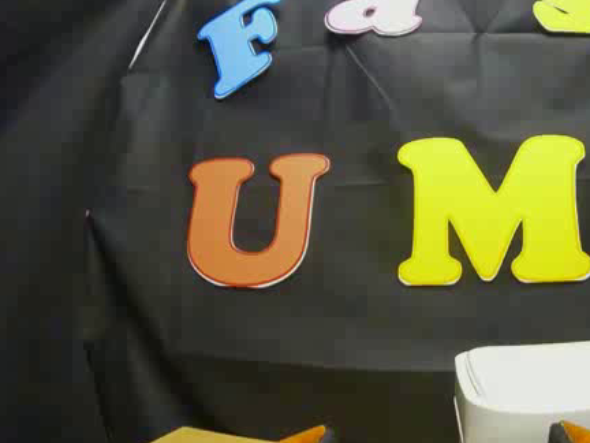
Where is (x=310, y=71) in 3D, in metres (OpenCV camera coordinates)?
(0.014, -0.349, 0.865)

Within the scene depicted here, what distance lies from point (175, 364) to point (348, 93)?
0.67 metres

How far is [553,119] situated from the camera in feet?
2.18

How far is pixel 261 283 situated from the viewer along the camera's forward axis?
30.21 inches

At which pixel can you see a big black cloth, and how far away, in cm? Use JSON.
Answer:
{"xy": [456, 337], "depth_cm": 62.7}

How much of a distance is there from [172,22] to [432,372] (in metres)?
1.14

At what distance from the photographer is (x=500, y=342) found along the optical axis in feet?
1.98

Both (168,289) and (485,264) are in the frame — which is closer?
(485,264)

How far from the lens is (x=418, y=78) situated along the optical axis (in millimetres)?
777

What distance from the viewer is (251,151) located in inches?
34.04

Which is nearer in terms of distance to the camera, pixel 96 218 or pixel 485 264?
pixel 485 264

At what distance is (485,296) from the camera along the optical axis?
2.060 feet

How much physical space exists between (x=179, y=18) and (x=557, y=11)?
3.097 ft

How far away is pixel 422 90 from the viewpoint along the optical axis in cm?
76.8

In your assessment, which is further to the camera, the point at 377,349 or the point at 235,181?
the point at 235,181

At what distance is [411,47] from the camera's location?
2.622ft

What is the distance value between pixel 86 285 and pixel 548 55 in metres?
1.06

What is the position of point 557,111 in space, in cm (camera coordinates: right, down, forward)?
(46.0, -24.2, 66.8)
